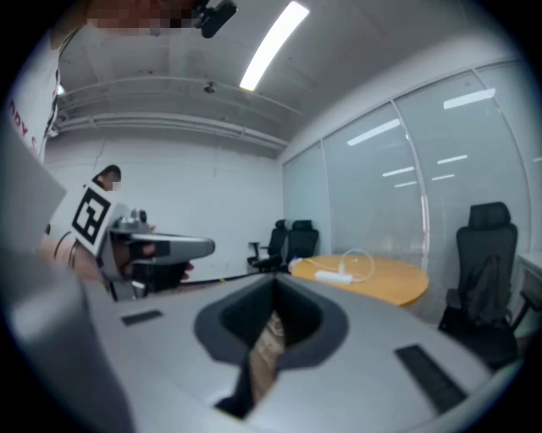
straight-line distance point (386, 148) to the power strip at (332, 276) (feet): 4.3
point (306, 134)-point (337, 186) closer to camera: point (337, 186)
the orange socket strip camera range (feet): can't see any orange socket strip
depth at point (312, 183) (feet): 6.2
